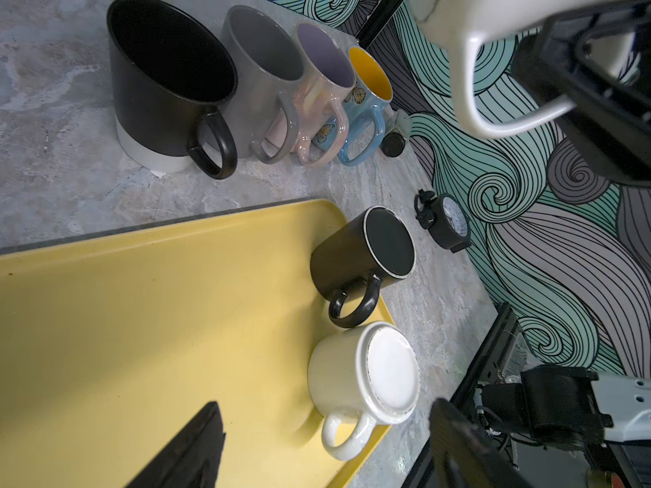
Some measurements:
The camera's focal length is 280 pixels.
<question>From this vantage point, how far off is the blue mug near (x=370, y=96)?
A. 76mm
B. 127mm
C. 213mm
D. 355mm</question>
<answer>D</answer>
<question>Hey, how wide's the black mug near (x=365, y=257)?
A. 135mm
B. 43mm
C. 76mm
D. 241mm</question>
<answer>C</answer>
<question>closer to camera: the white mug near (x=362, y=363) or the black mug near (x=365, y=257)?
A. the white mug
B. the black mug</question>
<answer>A</answer>
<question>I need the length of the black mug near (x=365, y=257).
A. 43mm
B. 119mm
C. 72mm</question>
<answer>B</answer>
